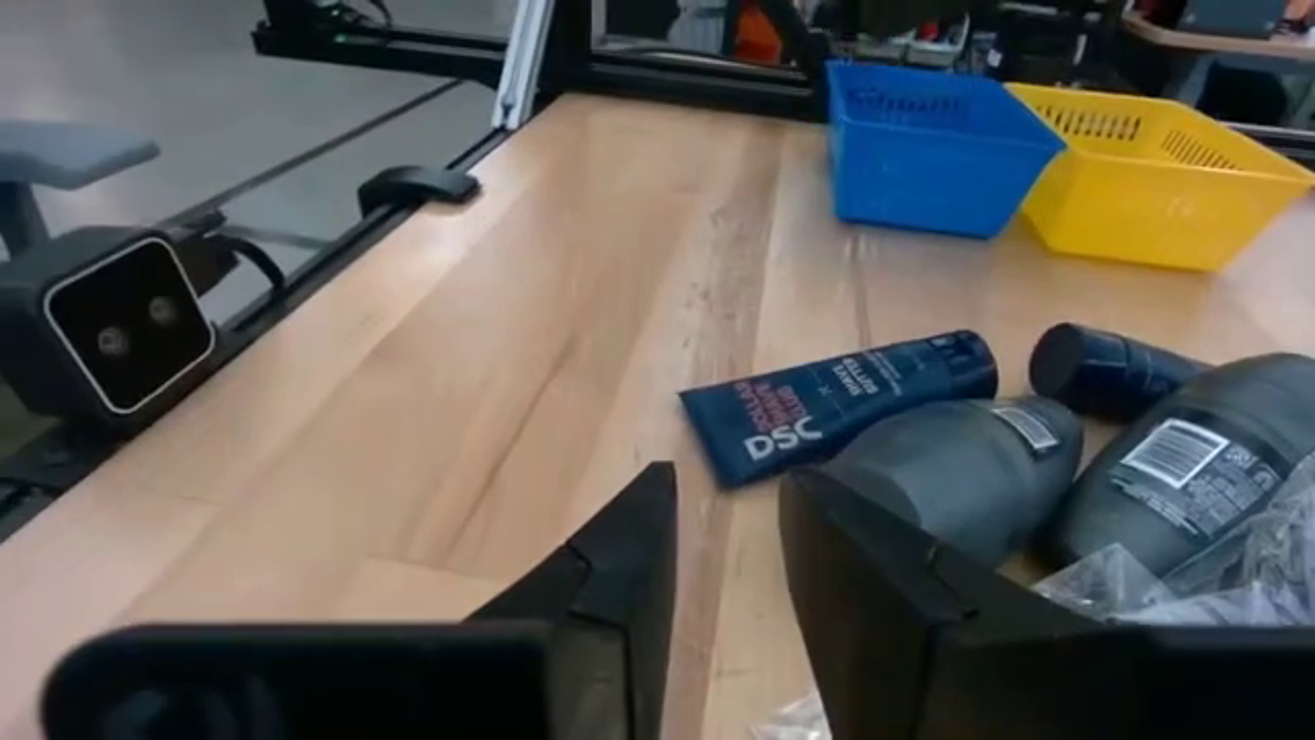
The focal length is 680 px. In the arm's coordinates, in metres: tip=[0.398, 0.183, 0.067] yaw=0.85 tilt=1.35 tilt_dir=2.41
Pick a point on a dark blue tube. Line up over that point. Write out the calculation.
Dark blue tube: at (833, 401)
Going straight down, the gripper lands at: (699, 721)
Offset right in the picture: about 0.046 m
Offset up in the picture: about 0.096 m
Picture right, in the arm's axes = (cos(yaw), sin(yaw)) = (cos(0.85), sin(0.85)) = (0.660, 0.751)
Picture up, in the arm's axes = (-sin(yaw), cos(yaw)) = (-0.751, 0.660)
Move = offset right * picture right + offset up * picture up = 0.046 * (0.660, 0.751) + 0.096 * (-0.751, 0.660) = (-0.042, 0.098) m
Goal = tip + move = (0.398, 0.183) + (-0.042, 0.098) = (0.356, 0.281) m
Distance to move = sqrt((-0.042)^2 + 0.098^2) = 0.107 m
Lined up to begin with (within 0.02 m)? 0.107 >= 0.02, so no
